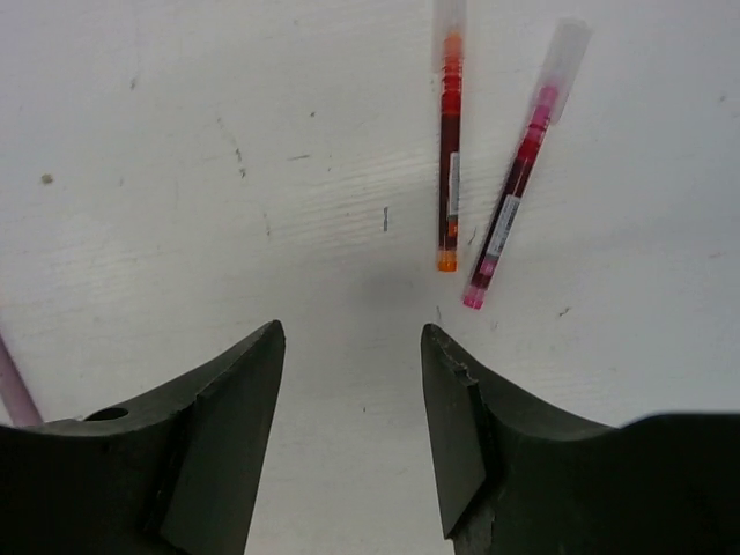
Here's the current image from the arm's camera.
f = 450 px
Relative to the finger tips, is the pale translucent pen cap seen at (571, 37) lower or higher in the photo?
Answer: Higher
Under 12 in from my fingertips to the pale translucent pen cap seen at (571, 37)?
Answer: Yep
